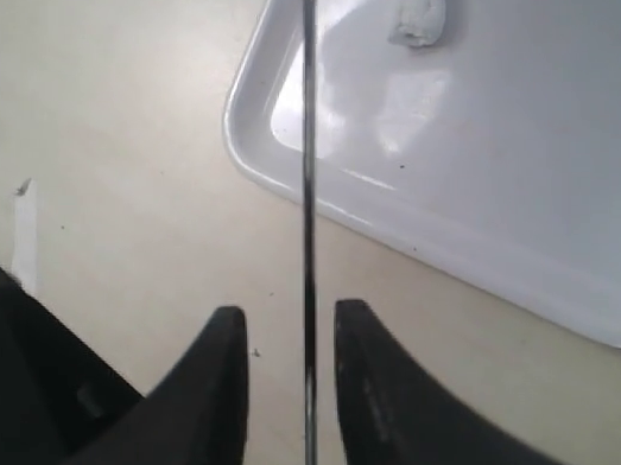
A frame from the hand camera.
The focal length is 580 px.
Q1. What's the front-to-back distance from the spot at <409, 458> to the spot at <264, 313>, relative to the camera? [centimeters]
A1. about 18.2 centimetres

